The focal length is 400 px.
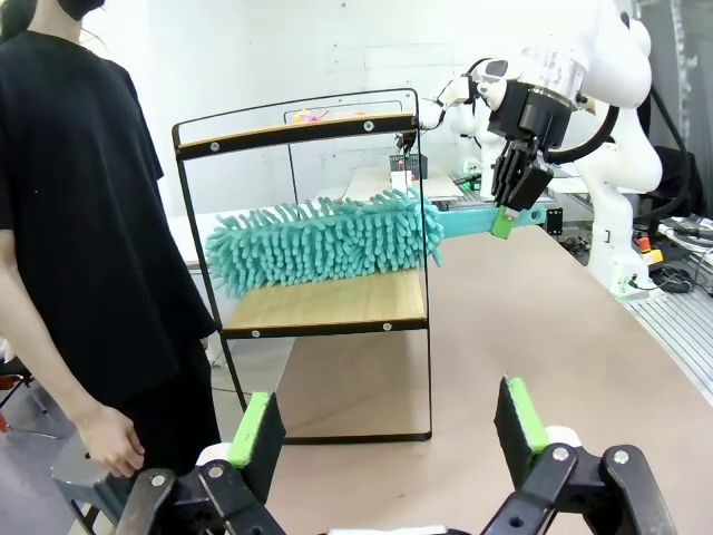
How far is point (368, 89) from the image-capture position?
10.812 feet

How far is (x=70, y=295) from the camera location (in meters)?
0.443

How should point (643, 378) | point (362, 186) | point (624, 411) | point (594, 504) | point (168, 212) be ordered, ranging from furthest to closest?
point (362, 186), point (168, 212), point (643, 378), point (624, 411), point (594, 504)

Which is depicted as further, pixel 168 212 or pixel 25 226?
pixel 168 212

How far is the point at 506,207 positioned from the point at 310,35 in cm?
338.6

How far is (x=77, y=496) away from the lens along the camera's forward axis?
0.824 metres

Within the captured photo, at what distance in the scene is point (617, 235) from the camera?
88.1cm

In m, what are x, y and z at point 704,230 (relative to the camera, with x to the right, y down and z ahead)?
(1.142, -0.144, 0.963)

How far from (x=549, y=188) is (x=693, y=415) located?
1808mm

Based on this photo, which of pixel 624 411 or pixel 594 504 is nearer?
pixel 594 504

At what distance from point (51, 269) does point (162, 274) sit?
22.0 centimetres

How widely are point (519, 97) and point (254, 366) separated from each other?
76.69 inches

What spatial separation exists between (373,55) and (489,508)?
3.564 metres

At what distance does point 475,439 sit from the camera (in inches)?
16.35

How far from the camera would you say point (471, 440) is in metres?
0.414

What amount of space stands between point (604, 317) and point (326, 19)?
11.213 feet

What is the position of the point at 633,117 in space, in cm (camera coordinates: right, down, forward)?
(65.7, -37.2, 74.9)

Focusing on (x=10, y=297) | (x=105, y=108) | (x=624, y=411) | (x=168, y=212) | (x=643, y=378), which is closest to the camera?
(x=10, y=297)

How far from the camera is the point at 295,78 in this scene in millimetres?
3249

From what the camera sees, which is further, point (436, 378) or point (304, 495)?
point (436, 378)

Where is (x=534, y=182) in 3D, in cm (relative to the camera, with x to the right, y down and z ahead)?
(19.0, -9.9, 39.8)

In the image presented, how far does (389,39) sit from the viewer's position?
10.218ft

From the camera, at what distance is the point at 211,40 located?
2229mm
